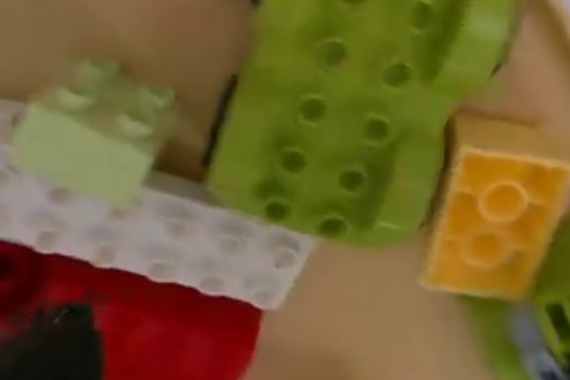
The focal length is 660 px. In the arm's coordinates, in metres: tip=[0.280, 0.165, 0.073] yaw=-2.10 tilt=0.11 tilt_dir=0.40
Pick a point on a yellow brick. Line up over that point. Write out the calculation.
Yellow brick: at (498, 209)
Where the gripper would land: (391, 114)
Gap right in the image ≈ 0.029 m
Gap up in the image ≈ -0.029 m
Image right, in the arm's axes = (cos(yaw), sin(yaw)) = (cos(-2.10), sin(-2.10)) = (-0.505, -0.863)
Image up, in the arm's axes = (-sin(yaw), cos(yaw)) = (0.863, -0.505)
Move = gap right · image right + gap up · image up = 0.029 · (-0.505, -0.863) + (-0.029) · (0.863, -0.505) = (-0.040, -0.010) m
New position = tip + move = (0.280, 0.165) + (-0.040, -0.010) = (0.240, 0.155) m
Length of the move = √((-0.040)² + (-0.010)²) = 0.041 m
Lined up to begin with (within 0.02 m)? 0.041 ≥ 0.02, so no
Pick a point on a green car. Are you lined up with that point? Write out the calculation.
Green car: at (352, 69)
Where the gripper would land: (391, 114)
Gap right in the image ≈ -0.011 m
Gap up in the image ≈ 0.012 m
Image right, in the arm's axes = (cos(yaw), sin(yaw)) = (cos(-2.10), sin(-2.10)) = (-0.505, -0.863)
Image up, in the arm's axes = (-sin(yaw), cos(yaw)) = (0.863, -0.505)
Move = gap right · image right + gap up · image up = -0.011 · (-0.505, -0.863) + 0.012 · (0.863, -0.505) = (0.016, 0.003) m
New position = tip + move = (0.280, 0.165) + (0.016, 0.003) = (0.296, 0.168) m
Length of the move = √(0.016² + 0.003²) = 0.016 m
Lined up (within 0.02 m)? 0.016 < 0.02, so yes
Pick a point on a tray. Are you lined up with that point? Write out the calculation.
Tray: at (402, 352)
Where the gripper would land: (391, 114)
Gap right in the image ≈ 0.003 m
Gap up in the image ≈ -0.106 m
Image right, in the arm's axes = (cos(yaw), sin(yaw)) = (cos(-2.10), sin(-2.10)) = (-0.505, -0.863)
Image up, in the arm's axes = (-sin(yaw), cos(yaw)) = (0.863, -0.505)
Move = gap right · image right + gap up · image up = 0.003 · (-0.505, -0.863) + (-0.106) · (0.863, -0.505) = (-0.093, 0.051) m
New position = tip + move = (0.280, 0.165) + (-0.093, 0.051) = (0.187, 0.216) m
Length of the move = √((-0.093)² + 0.051²) = 0.106 m
Lined up (within 0.02 m)? 0.106 ≥ 0.02, so no
